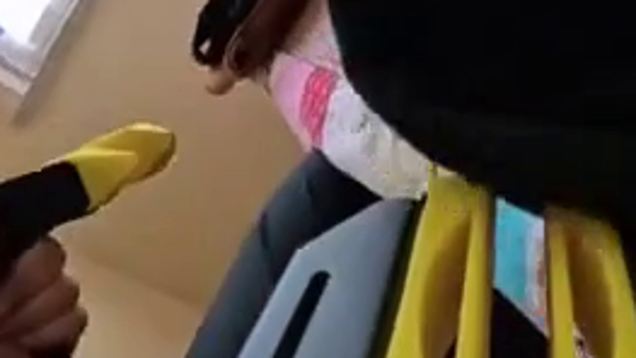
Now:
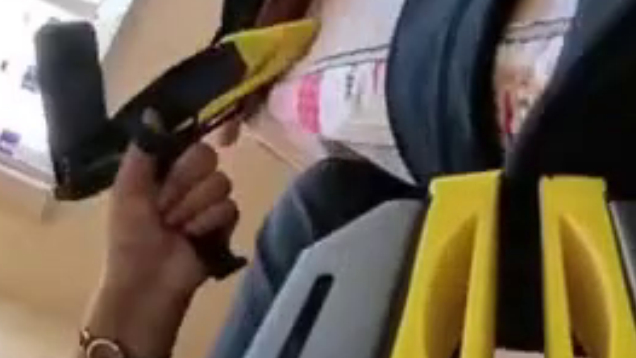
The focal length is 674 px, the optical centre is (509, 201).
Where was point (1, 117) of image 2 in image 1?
out of view
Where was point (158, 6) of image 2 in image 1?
out of view
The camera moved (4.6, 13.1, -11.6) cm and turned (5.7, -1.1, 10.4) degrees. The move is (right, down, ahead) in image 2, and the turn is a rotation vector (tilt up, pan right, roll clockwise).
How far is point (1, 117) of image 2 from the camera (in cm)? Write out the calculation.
Match in image 1: out of view, so can't triangulate
Estimated depth ≈ 170.1 cm
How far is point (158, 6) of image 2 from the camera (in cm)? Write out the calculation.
Match in image 1: out of view, so can't triangulate
Estimated depth ≈ 177.4 cm
